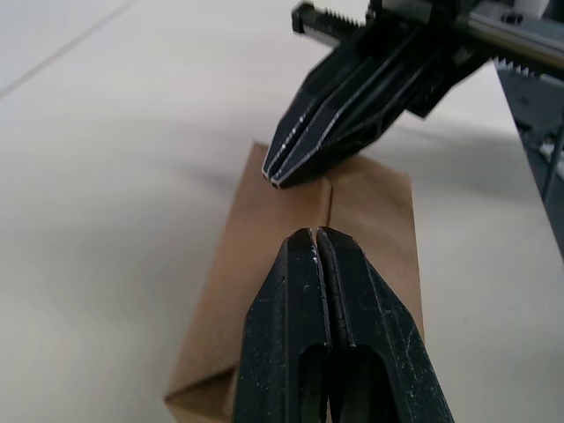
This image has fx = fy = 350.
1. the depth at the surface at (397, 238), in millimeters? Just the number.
120
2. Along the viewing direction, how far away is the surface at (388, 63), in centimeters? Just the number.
11.5
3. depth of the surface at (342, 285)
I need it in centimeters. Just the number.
6.6
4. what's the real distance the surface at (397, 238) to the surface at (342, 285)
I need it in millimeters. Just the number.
62
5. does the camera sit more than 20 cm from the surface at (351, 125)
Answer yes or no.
No.
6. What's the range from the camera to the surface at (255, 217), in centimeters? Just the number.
11.7
